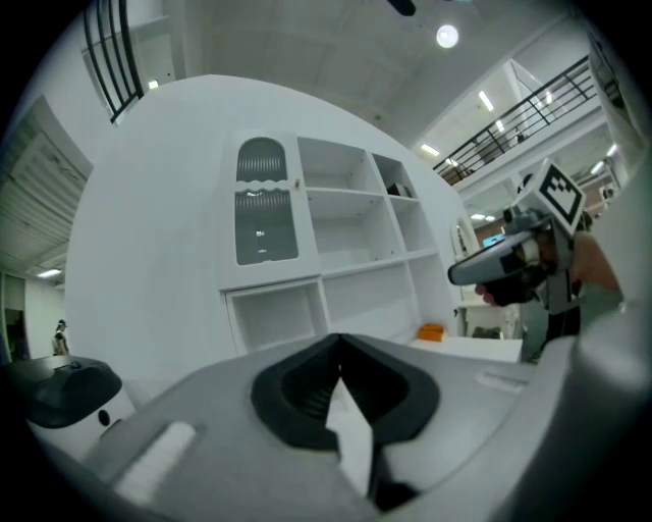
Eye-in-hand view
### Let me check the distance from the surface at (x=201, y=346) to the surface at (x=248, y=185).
66.3 cm.

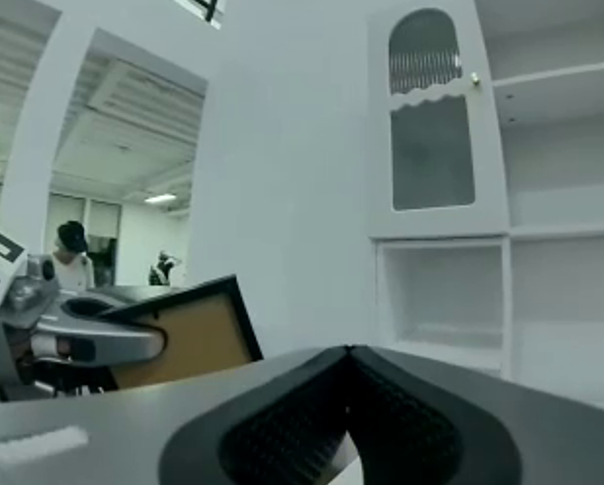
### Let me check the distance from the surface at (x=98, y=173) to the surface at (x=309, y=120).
468.0 cm.

